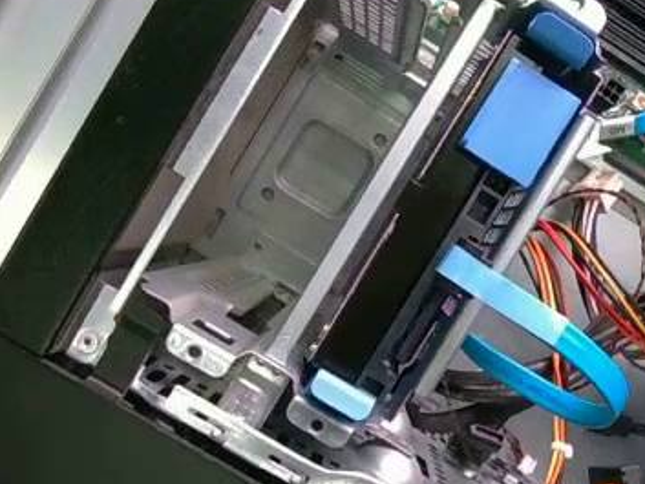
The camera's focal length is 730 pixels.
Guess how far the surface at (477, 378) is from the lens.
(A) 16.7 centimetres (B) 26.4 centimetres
(B)
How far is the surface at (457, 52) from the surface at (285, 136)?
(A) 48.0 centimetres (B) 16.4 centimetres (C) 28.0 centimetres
(B)
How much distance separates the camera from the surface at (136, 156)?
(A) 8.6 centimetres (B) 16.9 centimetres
(B)
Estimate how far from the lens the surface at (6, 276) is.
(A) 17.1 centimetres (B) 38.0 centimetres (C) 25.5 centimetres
(A)
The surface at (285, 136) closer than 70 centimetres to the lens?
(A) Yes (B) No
(A)
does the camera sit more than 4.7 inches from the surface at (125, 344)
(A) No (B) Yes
(B)
